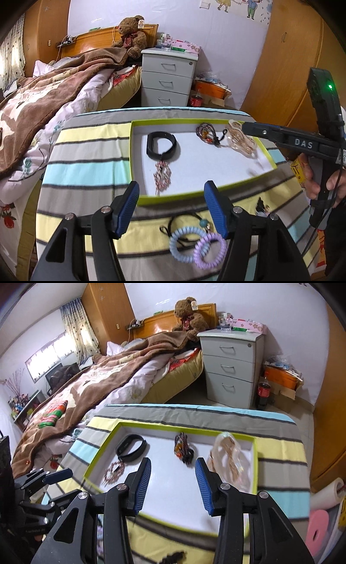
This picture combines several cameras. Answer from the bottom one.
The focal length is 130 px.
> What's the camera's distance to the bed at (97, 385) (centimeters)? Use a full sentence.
Seen from the camera, the bed at (97, 385) lies at a depth of 74.3 centimeters.
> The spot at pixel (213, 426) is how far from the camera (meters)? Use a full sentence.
Along the camera's viewing axis, the spot at pixel (213, 426) is 0.261 meters out.
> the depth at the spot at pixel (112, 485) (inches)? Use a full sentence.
The range from the camera to the spot at pixel (112, 485) is 8.4 inches.
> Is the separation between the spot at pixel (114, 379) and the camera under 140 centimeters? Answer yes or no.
yes
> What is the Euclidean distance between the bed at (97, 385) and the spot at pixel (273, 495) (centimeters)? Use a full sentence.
A straight line from the bed at (97, 385) to the spot at pixel (273, 495) would be 96.4 centimeters long.
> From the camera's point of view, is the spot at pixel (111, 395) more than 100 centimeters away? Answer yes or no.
no
